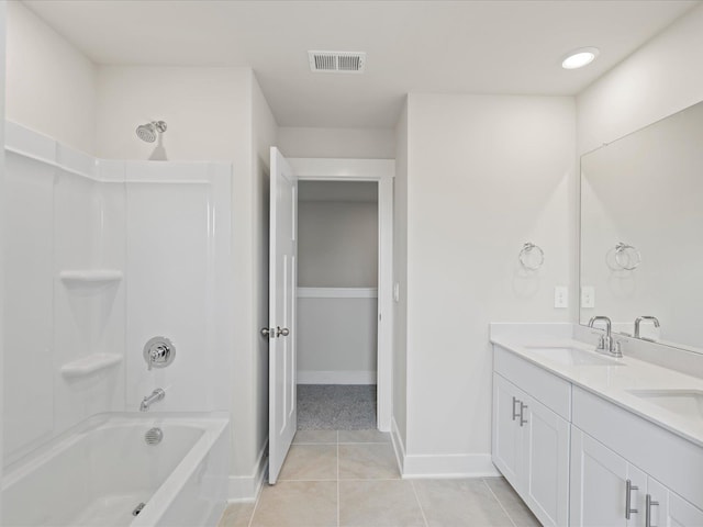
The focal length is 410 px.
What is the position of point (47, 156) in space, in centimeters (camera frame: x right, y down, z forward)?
(-140, -49, 187)

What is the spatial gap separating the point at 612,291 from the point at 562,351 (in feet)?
1.44

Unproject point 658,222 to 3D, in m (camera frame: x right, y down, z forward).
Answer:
(1.51, -0.20, 2.01)

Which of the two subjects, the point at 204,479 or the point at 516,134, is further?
the point at 516,134

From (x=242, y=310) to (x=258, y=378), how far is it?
1.52ft

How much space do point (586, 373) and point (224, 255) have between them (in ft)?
6.26

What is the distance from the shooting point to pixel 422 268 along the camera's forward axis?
2574 millimetres

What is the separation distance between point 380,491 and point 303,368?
2.32m

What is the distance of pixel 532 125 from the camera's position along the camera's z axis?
2605 millimetres

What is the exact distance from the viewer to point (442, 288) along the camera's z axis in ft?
8.46

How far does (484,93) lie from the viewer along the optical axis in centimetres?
260

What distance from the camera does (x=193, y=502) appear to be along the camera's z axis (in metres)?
1.77

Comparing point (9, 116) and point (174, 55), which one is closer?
point (9, 116)

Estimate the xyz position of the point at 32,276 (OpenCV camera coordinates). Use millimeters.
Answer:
(-1417, 56, 1810)

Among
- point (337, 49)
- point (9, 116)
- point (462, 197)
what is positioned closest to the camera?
point (9, 116)

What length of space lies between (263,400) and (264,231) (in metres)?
1.10

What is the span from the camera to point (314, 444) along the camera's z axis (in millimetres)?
3014

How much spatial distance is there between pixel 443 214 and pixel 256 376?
1513mm

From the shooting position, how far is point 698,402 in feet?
5.26

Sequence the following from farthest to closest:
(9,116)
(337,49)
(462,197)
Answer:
(462,197)
(337,49)
(9,116)

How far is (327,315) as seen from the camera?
4652mm

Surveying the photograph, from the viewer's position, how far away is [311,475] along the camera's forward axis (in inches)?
101

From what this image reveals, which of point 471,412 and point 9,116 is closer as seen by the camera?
point 9,116
